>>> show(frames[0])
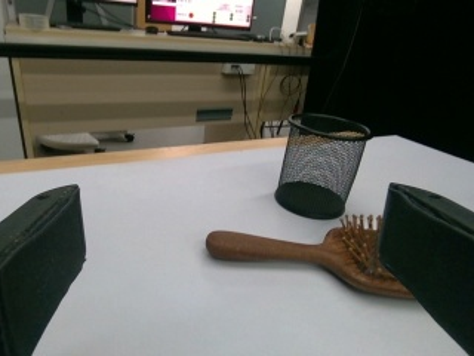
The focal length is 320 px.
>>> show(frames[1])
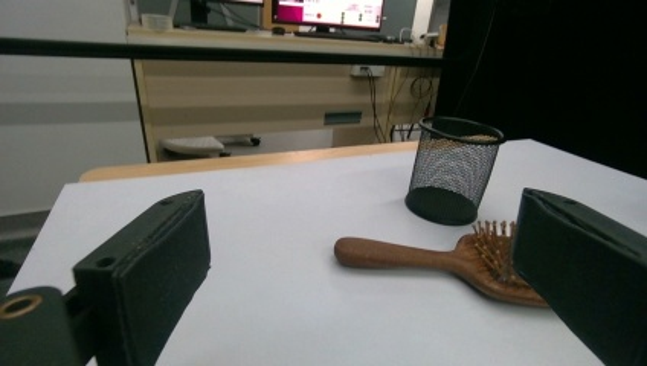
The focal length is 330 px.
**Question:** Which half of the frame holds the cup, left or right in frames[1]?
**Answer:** right

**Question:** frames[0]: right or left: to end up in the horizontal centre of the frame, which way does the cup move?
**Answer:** left

